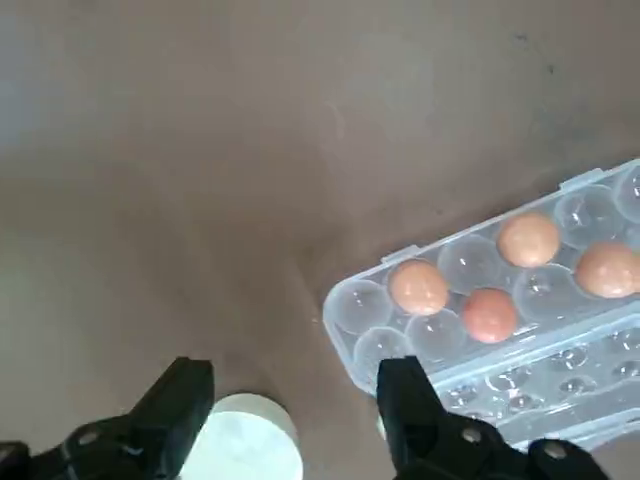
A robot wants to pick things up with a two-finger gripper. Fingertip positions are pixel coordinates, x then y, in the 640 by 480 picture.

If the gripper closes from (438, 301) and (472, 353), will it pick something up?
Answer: No

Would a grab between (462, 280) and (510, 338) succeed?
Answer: Yes

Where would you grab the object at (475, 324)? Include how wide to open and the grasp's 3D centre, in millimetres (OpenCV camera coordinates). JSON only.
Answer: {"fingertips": [[460, 334], [518, 293]], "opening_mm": 58, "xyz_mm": [138, 58, 319]}

